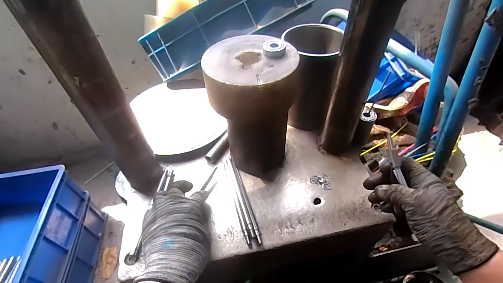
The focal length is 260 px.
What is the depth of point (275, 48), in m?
0.39
